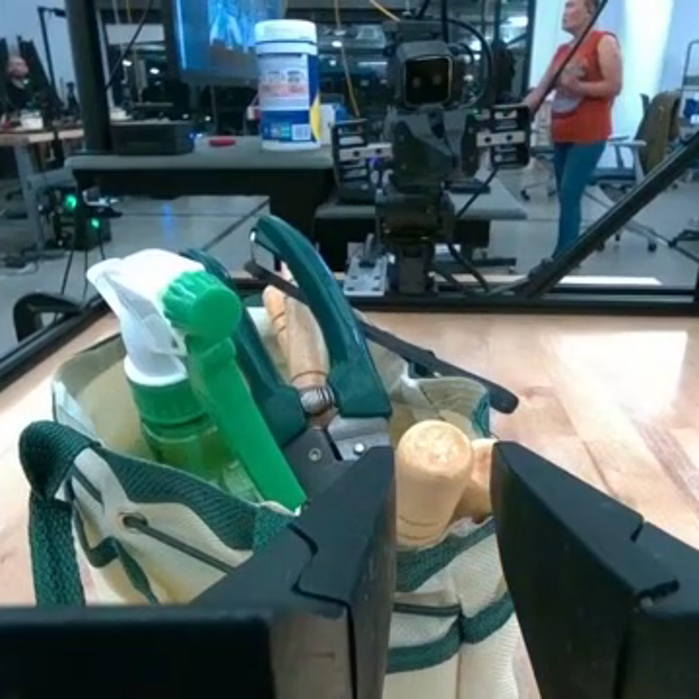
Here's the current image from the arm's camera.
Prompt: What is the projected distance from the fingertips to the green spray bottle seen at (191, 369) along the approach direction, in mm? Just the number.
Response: 68

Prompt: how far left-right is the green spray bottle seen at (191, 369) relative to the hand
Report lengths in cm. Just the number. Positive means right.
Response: -6.3

